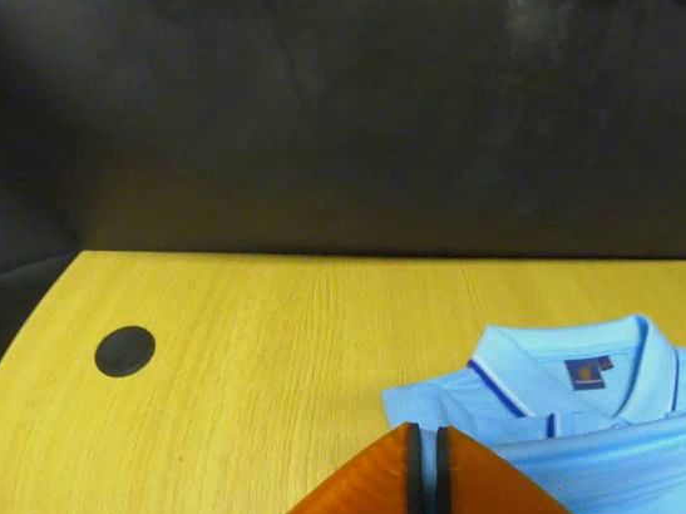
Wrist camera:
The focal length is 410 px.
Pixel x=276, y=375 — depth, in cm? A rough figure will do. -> about 24 cm
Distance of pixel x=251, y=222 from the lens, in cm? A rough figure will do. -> about 33 cm
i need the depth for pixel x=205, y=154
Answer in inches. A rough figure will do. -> about 11 in
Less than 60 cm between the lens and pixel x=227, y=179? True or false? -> true
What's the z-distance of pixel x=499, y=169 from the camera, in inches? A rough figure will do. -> about 11 in
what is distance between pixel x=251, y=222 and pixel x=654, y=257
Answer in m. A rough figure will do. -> about 0.40 m
